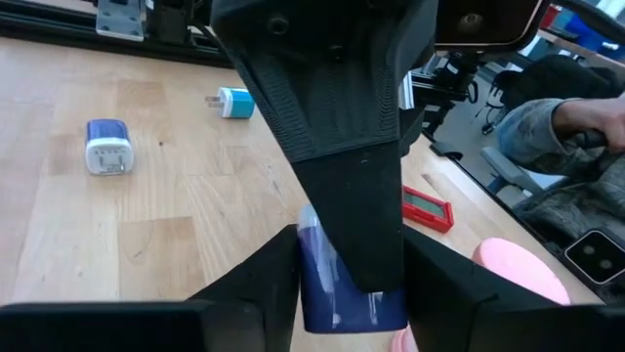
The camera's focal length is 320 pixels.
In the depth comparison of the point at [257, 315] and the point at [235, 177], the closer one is the point at [257, 315].
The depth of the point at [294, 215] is 27.3 cm.
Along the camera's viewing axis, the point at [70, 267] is 18.1 cm out.
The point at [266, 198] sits 27.8 cm from the camera.
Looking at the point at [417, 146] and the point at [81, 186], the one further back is the point at [417, 146].
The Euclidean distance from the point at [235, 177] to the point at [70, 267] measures 13.7 cm.
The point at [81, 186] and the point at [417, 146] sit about 40.5 cm from each other.
